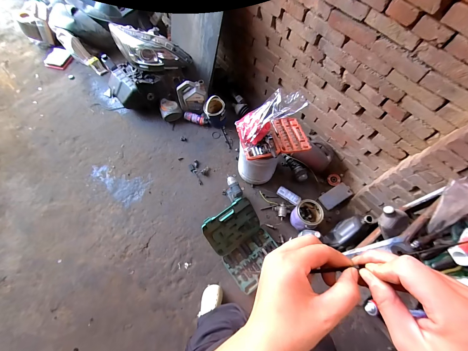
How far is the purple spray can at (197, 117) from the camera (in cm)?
167.1
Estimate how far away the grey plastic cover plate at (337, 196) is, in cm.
145.2
